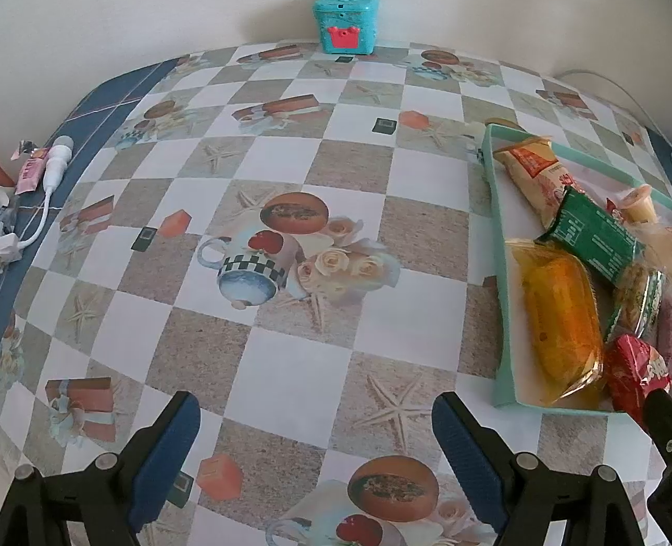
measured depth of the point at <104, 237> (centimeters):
25.4
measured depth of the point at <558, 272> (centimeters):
16.2
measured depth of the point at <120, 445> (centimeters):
16.4
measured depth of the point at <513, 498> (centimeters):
5.3
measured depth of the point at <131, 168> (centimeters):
30.0
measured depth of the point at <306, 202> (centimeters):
24.7
